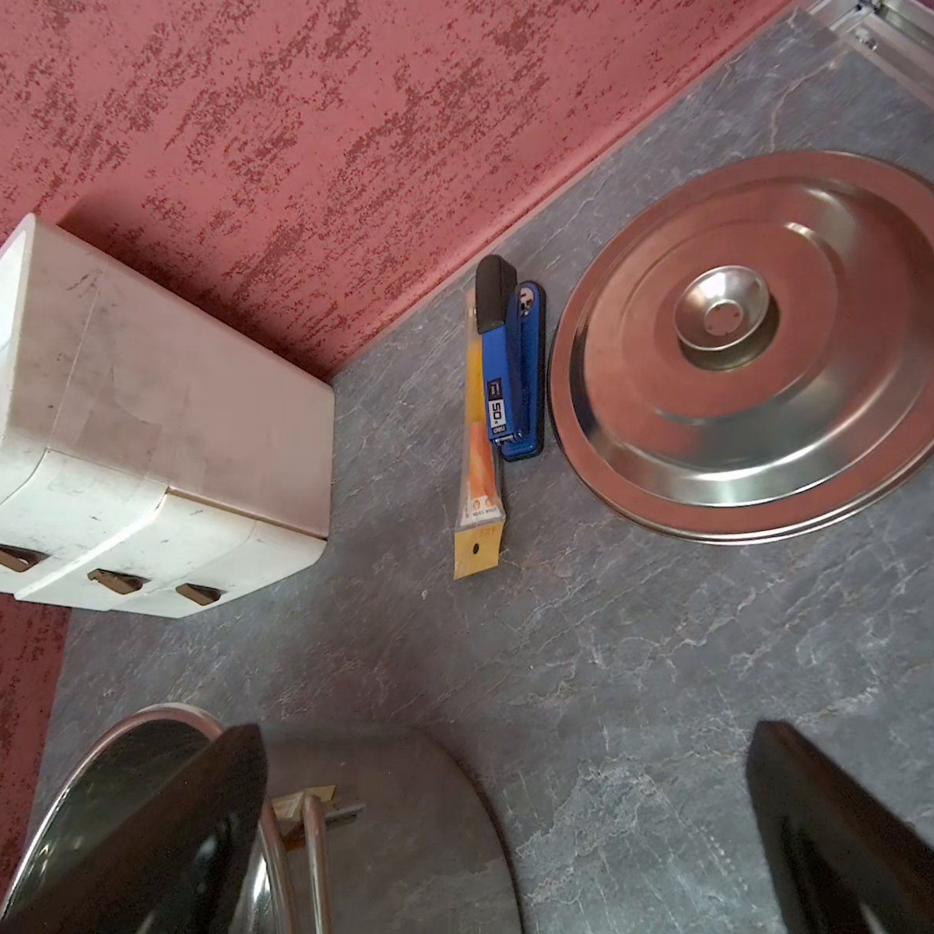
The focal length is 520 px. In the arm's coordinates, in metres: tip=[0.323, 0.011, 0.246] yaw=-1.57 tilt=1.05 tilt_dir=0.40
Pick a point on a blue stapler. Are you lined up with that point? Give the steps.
Blue stapler: at (510, 306)
Spot straight below the gripper: (755, 746)
Gap right in the image ≈ -0.113 m
Gap up in the image ≈ 0.285 m
Image right, in the arm's axes = (cos(yaw), sin(yaw)) = (cos(-1.57), sin(-1.57)) = (0.001, -1.000)
Image up, in the arm's axes = (-sin(yaw), cos(yaw)) = (1.000, 0.001)
Move = gap right * image right + gap up * image up = -0.113 * (0.001, -1.000) + 0.285 * (1.000, 0.001) = (0.285, 0.113) m
New position = tip + move = (0.323, 0.011) + (0.285, 0.113) = (0.608, 0.124) m
Length of the move = sqrt(0.285^2 + 0.113^2) = 0.307 m
Lined up (within 0.02 m)? 0.307 >= 0.02, so no
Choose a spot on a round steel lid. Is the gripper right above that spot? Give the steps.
Round steel lid: at (780, 322)
Spot straight below the gripper: (755, 746)
Gap right in the image ≈ 0.060 m
Gap up in the image ≈ 0.215 m
Image right, in the arm's axes = (cos(yaw), sin(yaw)) = (cos(-1.57), sin(-1.57)) = (0.001, -1.000)
Image up, in the arm's axes = (-sin(yaw), cos(yaw)) = (1.000, 0.001)
Move = gap right * image right + gap up * image up = 0.060 * (0.001, -1.000) + 0.215 * (1.000, 0.001) = (0.215, -0.060) m
New position = tip + move = (0.323, 0.011) + (0.215, -0.060) = (0.538, -0.049) m
Length of the move = sqrt(0.215^2 + (-0.060)^2) = 0.223 m
Lined up (within 0.02 m)? 0.223 >= 0.02, so no
